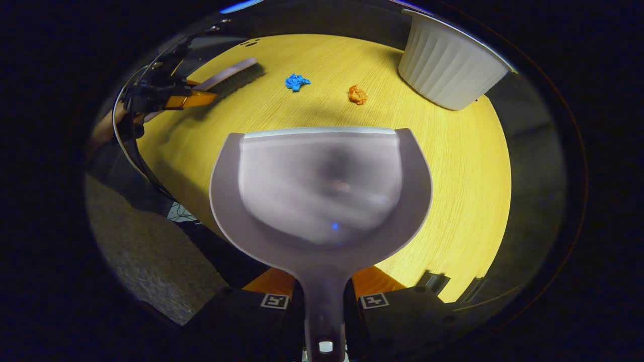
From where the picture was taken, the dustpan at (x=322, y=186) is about 164 mm away.
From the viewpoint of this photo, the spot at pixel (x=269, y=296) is 65 mm away.
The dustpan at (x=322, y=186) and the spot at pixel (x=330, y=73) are 268 mm apart.
